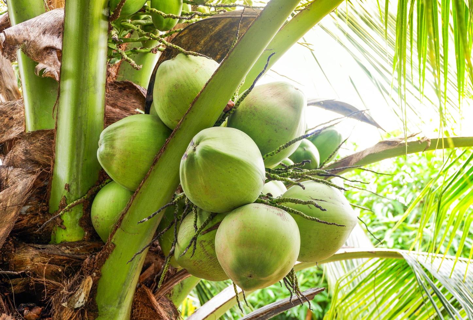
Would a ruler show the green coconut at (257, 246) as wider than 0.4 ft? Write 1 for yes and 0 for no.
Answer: 1
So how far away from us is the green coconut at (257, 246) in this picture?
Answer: Roughly 4.0 ft.
